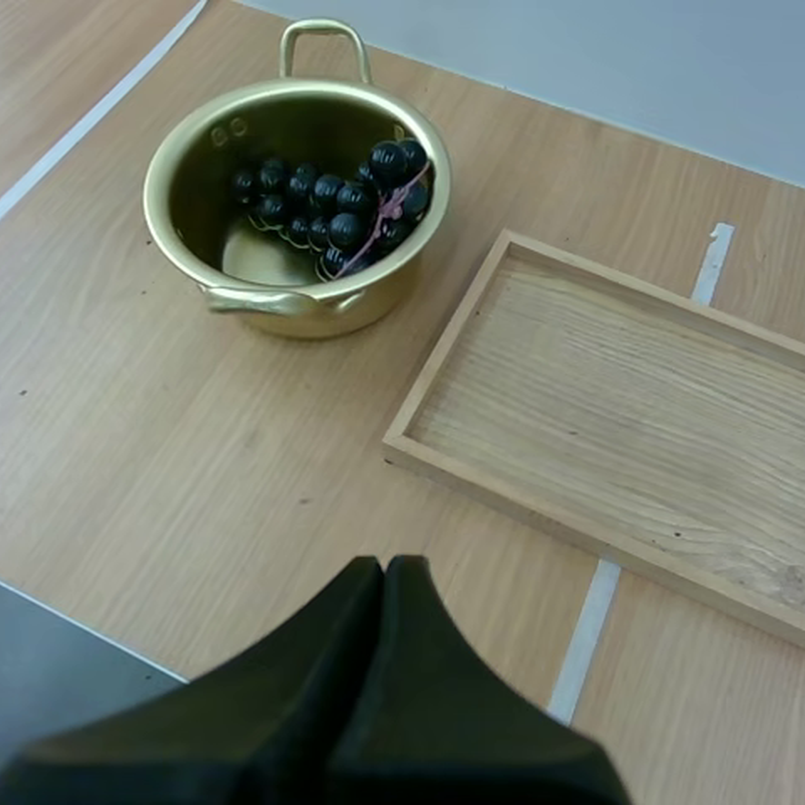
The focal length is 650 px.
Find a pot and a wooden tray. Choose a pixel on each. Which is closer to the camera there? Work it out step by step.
Pot: pixel (321, 121), depth ≈ 40.5 cm
Wooden tray: pixel (728, 460), depth ≈ 35.4 cm
Compare the depths: 35.4 < 40.5
Closer to the camera: wooden tray
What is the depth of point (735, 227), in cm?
43.8
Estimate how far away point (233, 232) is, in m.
0.413
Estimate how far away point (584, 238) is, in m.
0.430
